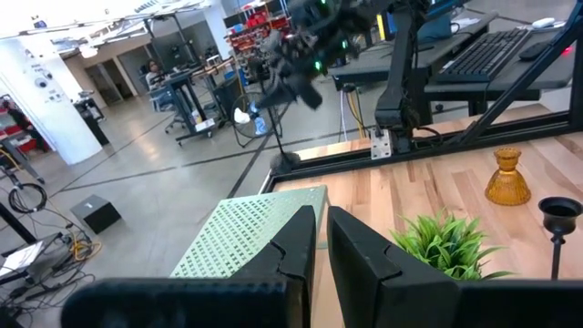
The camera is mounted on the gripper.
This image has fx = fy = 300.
The estimated depth of pixel <298, 201> from the camera is 0.50 meters.
The Euclidean distance from pixel <15, 131> to pixel <303, 92> measures 6.81 meters.
The segment joining pixel <45, 171> and pixel <167, 173> has a length of 3.43 meters.
